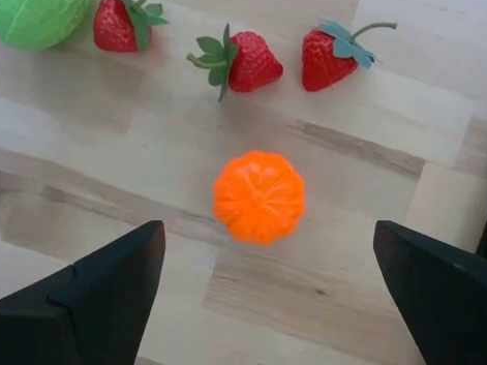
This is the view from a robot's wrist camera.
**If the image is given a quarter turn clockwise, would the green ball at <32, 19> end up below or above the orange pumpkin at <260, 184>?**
above

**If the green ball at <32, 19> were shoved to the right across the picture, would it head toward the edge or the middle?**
the middle

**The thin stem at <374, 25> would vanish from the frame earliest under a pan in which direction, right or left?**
left

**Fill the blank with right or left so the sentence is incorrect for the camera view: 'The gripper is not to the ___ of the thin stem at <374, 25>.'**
left

